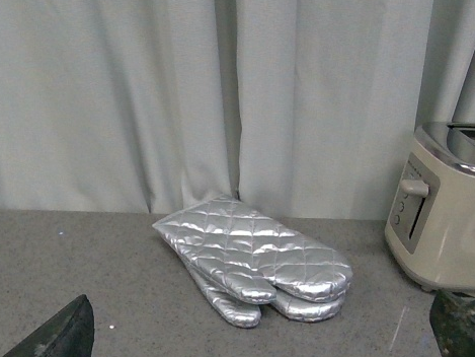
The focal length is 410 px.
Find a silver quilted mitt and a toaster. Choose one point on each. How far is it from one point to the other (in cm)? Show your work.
Silver quilted mitt: at (243, 259), depth: about 54.3 cm
Toaster: at (464, 231), depth: about 47.5 cm
Offset across the image: about 26.0 cm
Depth offset = 54.3 - 47.5 = 6.8 cm
Straight-line distance = sqrt(offset across the image^2 + depth offset^2) = sqrt(26.0^2 + 6.8^2) = 26.9 cm
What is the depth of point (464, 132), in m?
0.557
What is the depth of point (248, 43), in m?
0.519
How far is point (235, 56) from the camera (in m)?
0.570
